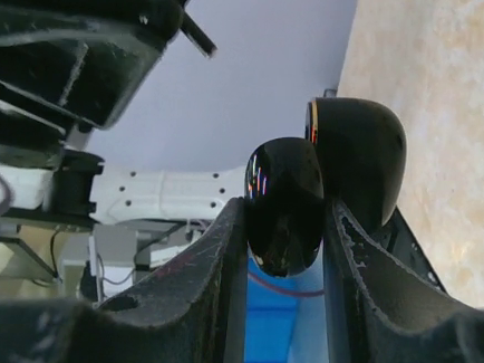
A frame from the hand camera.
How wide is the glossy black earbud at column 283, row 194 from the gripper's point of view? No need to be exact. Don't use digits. twenty millimetres
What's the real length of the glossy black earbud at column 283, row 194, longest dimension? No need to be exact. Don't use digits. thirty-eight millimetres
